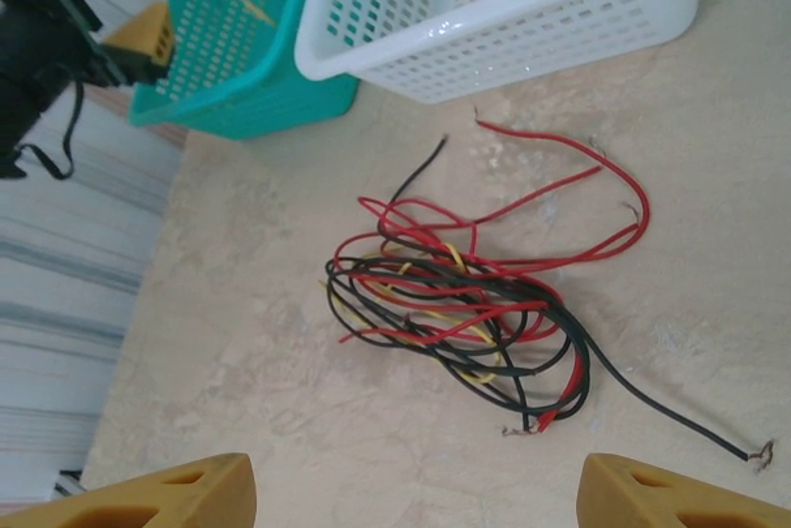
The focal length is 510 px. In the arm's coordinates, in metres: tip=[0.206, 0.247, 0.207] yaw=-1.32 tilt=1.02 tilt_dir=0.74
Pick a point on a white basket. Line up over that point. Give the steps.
White basket: at (435, 42)
Going straight down, the gripper lands at: (673, 491)
Error right in the image ≈ -0.056 m
Error up in the image ≈ 0.222 m
Image right, in the arm's axes = (cos(yaw), sin(yaw)) = (cos(-1.32), sin(-1.32)) = (0.248, -0.969)
Image up, in the arm's axes = (-sin(yaw), cos(yaw)) = (0.969, 0.248)
Move = error right · image right + error up · image up = -0.056 · (0.248, -0.969) + 0.222 · (0.969, 0.248) = (0.201, 0.109) m
Target = tip + move = (0.206, 0.247) + (0.201, 0.109) = (0.407, 0.356) m
Distance to move = √(0.201² + 0.109²) = 0.229 m
Already lined up (within 0.02 m)? 0.229 ≥ 0.02, so no
